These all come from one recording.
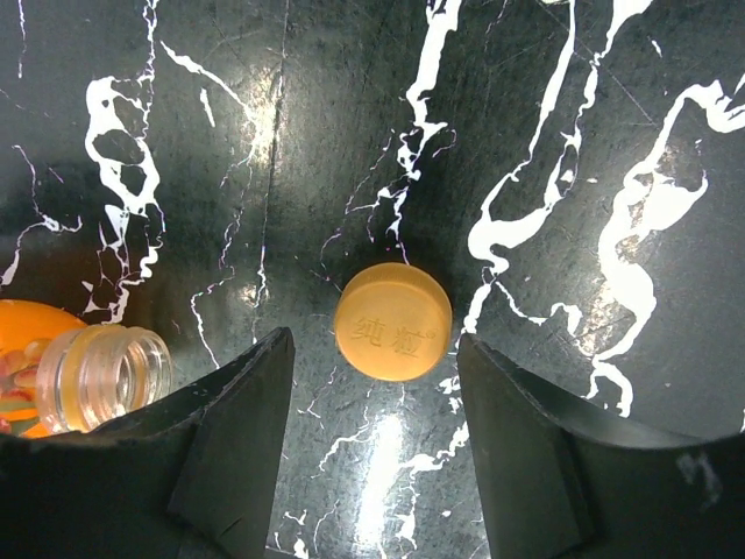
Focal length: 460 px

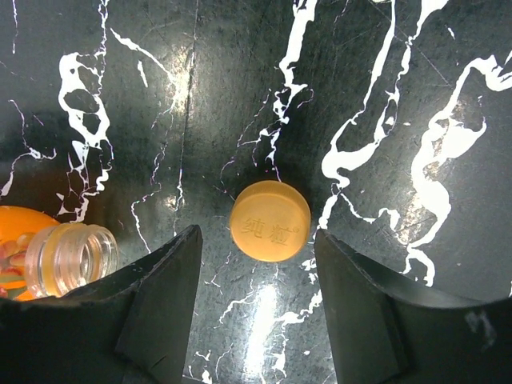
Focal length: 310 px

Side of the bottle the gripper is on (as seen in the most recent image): right
